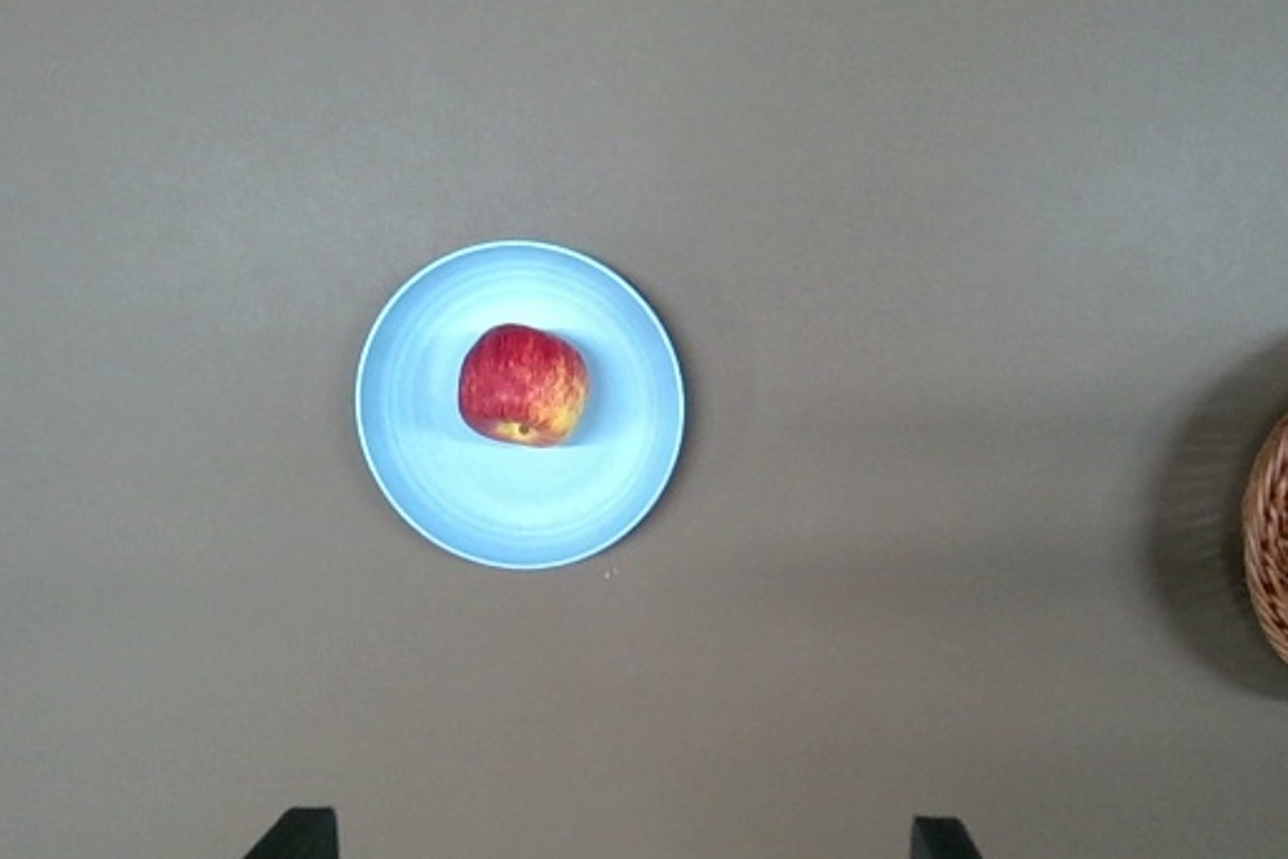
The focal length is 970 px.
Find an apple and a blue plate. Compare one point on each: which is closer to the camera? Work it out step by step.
Apple: at (524, 376), depth ≈ 52.5 cm
Blue plate: at (504, 507), depth ≈ 61.2 cm
Comparison: 52.5 < 61.2
Closer: apple
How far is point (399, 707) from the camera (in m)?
0.649
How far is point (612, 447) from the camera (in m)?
0.605
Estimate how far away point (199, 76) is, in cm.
57.2
